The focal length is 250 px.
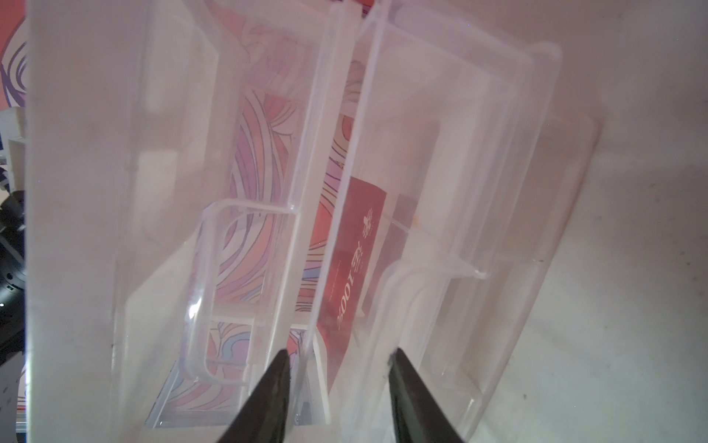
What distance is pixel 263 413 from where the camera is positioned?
6.5 cm

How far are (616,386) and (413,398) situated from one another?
105 millimetres

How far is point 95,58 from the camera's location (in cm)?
7.0

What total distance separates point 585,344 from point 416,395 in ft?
0.347

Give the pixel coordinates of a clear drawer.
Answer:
[459,191]

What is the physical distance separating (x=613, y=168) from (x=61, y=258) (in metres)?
0.229

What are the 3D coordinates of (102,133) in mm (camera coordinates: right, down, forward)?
(-72, -24, 74)

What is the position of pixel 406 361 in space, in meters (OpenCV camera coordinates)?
(0.022, 0.044, 0.084)

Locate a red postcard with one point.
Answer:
[354,253]

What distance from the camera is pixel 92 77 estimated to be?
71 millimetres

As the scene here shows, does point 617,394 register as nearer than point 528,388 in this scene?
Yes

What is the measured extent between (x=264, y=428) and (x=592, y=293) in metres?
0.150

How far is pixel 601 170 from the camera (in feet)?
0.402

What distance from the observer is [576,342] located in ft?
0.394

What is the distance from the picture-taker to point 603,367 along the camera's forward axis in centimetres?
11.0

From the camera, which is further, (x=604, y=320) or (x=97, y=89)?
(x=604, y=320)

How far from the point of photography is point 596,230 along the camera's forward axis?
12.1 cm

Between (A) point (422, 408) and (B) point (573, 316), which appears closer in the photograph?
(A) point (422, 408)

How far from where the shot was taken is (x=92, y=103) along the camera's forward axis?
7.2 cm
